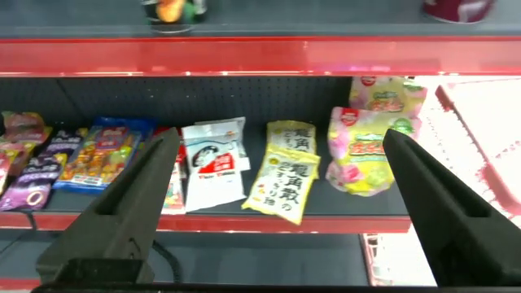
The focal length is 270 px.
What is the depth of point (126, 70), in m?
0.30
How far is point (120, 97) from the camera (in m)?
0.73
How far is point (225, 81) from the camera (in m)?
0.69
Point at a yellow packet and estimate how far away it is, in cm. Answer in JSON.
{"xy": [281, 187], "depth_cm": 61.7}
